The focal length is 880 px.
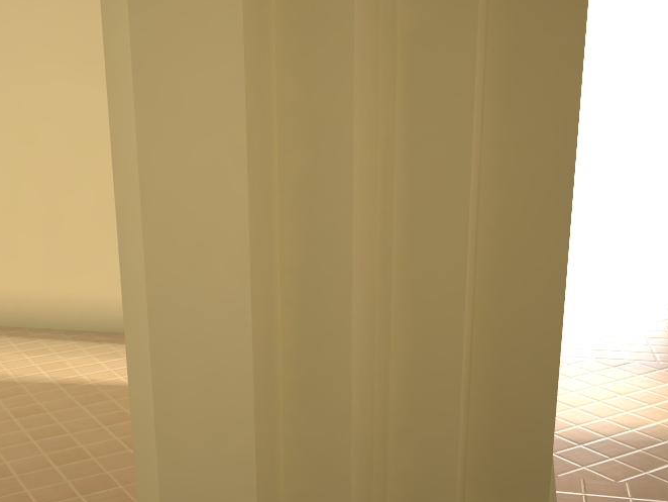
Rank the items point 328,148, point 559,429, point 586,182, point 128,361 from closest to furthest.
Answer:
point 328,148, point 128,361, point 559,429, point 586,182

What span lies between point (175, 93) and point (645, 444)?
18.0 ft

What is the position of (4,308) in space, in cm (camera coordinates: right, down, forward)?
(-397, 68, 1042)

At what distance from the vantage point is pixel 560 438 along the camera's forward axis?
7003mm

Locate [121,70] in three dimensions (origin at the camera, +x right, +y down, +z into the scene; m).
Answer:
(-0.72, -0.61, 3.05)

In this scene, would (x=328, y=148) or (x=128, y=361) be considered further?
(x=128, y=361)

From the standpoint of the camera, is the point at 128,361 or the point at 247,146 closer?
the point at 247,146

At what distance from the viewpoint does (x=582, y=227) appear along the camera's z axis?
1764 cm

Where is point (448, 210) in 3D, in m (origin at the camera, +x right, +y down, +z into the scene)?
(0.46, -0.16, 3.68)

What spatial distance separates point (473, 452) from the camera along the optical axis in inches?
192

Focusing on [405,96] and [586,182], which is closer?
[405,96]

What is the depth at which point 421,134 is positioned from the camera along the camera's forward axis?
3.65 m

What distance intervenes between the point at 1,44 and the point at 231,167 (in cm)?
816

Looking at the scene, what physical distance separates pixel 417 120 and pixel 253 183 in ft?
3.68

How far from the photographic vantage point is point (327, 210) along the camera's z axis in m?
3.00

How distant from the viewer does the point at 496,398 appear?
4800 millimetres

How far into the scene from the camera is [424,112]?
364 centimetres

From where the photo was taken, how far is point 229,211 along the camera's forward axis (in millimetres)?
2696

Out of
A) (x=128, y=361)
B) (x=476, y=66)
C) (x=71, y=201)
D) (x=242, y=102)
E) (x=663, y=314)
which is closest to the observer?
(x=242, y=102)

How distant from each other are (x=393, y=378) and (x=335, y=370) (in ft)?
2.67

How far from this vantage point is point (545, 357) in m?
4.71

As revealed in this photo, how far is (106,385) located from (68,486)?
2.27 meters

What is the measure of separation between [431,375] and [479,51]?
1.35 m
